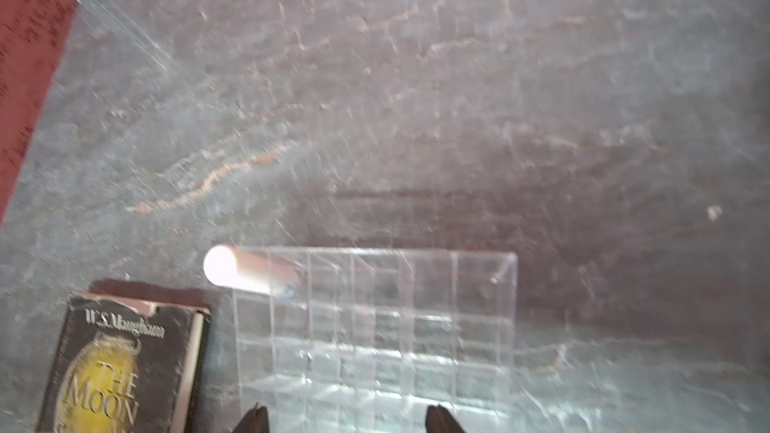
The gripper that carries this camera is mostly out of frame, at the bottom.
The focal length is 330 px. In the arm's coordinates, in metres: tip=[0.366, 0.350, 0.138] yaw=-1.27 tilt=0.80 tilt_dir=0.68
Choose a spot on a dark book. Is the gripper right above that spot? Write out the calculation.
Dark book: pixel (117, 402)
Where the gripper would land: (411, 381)
Error right in the image ≈ -0.224 m
Error up in the image ≈ -0.023 m
Image right, in the arm's axes = (cos(yaw), sin(yaw)) = (cos(-1.27), sin(-1.27)) = (0.296, -0.955)
Image up, in the arm's axes = (-sin(yaw), cos(yaw)) = (0.955, 0.296)
Move = error right × image right + error up × image up = -0.224 × (0.296, -0.955) + (-0.023) × (0.955, 0.296) = (-0.088, 0.207) m
New position = tip + move = (0.366, 0.350) + (-0.088, 0.207) = (0.278, 0.557) m
Length of the move = √((-0.088)² + 0.207²) = 0.225 m
Lined up (within 0.02 m)? 0.225 ≥ 0.02, so no
